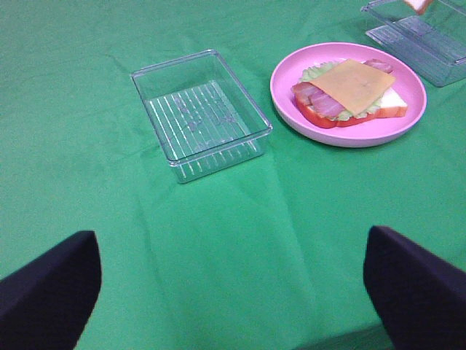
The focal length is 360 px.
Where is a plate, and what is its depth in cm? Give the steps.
Location: (377, 131)
Endpoints: (271, 94), (425, 94)
Apparent size = 425 - 271 = 154 px
Physical size: about 20.5 cm
Distance from the camera = focal length * physical size / apparent size = 360 * 20.5 / 154 = 47.9 cm
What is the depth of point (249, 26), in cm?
67.2
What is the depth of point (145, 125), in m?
0.512
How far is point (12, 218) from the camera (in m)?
0.420
